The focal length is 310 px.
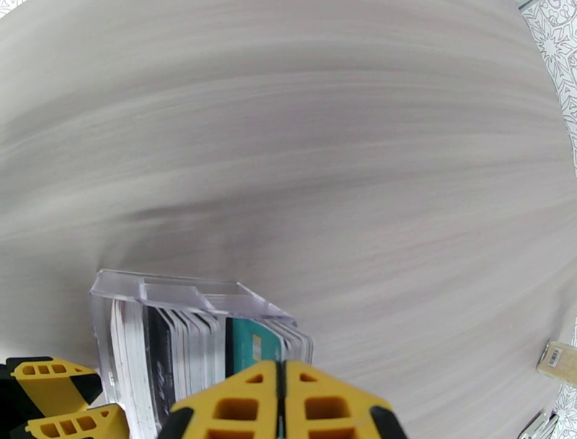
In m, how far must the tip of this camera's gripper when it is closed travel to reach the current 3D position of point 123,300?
0.08

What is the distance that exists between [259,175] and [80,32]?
0.20m

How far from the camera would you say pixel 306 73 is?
182 millimetres

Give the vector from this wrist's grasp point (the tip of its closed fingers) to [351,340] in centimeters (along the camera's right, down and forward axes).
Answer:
(4.1, 2.7, 9.6)

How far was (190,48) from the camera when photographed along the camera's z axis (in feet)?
0.56

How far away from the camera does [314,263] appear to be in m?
0.18

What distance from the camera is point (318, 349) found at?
0.600ft

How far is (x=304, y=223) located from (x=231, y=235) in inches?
1.71

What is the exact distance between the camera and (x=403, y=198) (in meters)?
0.19

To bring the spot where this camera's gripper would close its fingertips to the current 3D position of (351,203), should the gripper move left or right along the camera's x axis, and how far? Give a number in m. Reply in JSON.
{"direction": "right", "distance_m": 0.038}

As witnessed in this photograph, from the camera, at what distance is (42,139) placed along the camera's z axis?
154 mm

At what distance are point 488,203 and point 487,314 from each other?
9.4 cm

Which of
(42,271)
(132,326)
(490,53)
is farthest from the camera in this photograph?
(490,53)

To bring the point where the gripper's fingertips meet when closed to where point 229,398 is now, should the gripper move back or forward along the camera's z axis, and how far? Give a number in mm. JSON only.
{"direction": "back", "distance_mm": 23}

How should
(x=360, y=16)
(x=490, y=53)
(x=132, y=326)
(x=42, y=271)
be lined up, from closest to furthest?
1. (x=132, y=326)
2. (x=42, y=271)
3. (x=360, y=16)
4. (x=490, y=53)

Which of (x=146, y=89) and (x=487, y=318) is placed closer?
(x=146, y=89)

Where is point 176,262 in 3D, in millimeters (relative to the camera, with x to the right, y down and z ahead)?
(-65, 23, 170)

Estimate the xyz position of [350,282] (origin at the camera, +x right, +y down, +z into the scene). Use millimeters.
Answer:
(40, 37, 186)

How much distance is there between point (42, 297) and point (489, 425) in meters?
0.44

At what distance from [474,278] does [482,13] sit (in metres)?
0.29

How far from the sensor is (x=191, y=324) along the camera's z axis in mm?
107

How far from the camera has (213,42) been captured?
17.3cm

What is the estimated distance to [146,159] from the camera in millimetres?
167

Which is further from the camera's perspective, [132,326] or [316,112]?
[316,112]

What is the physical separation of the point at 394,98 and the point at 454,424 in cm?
29.4

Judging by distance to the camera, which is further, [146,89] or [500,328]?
[500,328]

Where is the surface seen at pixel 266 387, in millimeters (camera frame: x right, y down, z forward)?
(-5, 43, 71)
